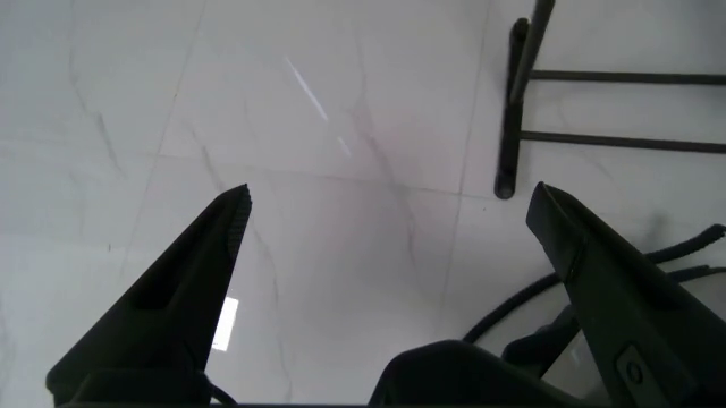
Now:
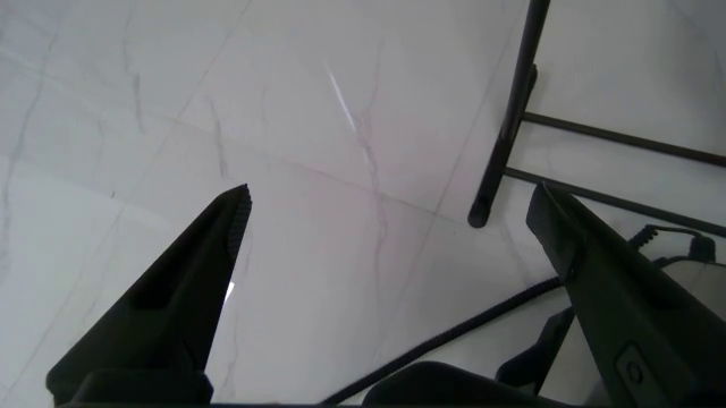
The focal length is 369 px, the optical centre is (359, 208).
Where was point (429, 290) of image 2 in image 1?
[473, 274]
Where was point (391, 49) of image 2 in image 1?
[370, 31]
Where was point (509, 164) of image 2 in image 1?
[524, 128]
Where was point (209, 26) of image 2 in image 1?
[164, 44]
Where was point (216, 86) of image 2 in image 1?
[190, 108]
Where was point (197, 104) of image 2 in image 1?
[176, 132]
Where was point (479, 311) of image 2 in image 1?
[528, 283]
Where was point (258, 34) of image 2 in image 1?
[221, 42]
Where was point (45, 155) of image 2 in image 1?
[20, 222]
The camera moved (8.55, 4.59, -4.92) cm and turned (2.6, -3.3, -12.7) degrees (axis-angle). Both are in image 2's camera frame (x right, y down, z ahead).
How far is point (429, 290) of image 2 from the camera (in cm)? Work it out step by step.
Same point in image 1: (473, 274)
Lens distortion: small
Without the rotation = (473, 274) rotated by (-2.6, 3.3, 12.7) degrees = (478, 319)
Disparity in x = 478 - 429 = 49 px
Pixels from centre = 478 - 359 = 119 px
Depth = (focal length * move right - pixels from centre * move ahead) / disparity = (369 * 8.55 - 119 * (-4.92)) / 49 = (3154.95 - (-585.48)) / 49 = 3740.43 / 49 = 76.3 cm
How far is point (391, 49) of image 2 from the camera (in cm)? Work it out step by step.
Same point in image 1: (370, 31)
Lens distortion: small
Without the rotation = (370, 31) rotated by (-2.6, 3.3, 12.7) degrees = (427, 59)
Disparity in x = 427 - 391 = 36 px
Pixels from centre = 427 - 359 = 68 px
Depth = (focal length * move right - pixels from centre * move ahead) / disparity = (369 * 8.55 - 68 * (-4.92)) / 36 = (3154.95 - (-334.56)) / 36 = 3489.51 / 36 = 96.9 cm
